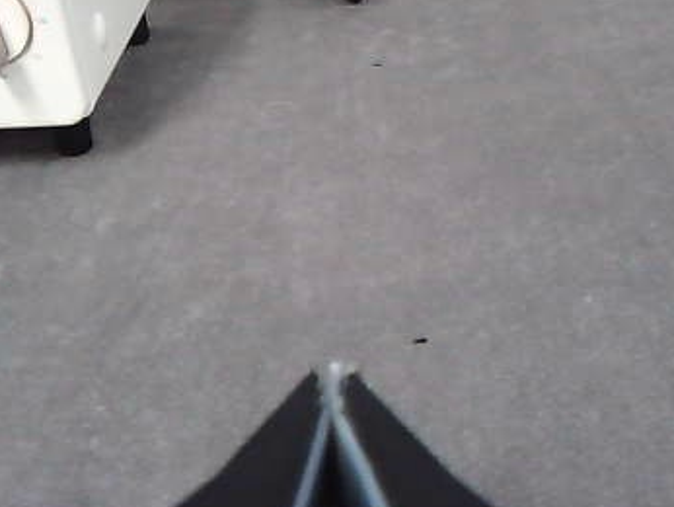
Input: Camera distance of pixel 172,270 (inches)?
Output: About 14.1 in.
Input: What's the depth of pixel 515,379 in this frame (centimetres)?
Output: Depth: 29.9 cm.
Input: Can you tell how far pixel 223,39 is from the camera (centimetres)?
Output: The camera is 55.4 cm from pixel 223,39.
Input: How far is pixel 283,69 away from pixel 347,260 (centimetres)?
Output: Best guess: 19.7 cm.
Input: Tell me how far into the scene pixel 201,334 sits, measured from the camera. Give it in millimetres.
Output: Pixel 201,334 sits about 326 mm away.
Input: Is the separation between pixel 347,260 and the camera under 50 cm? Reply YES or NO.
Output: YES
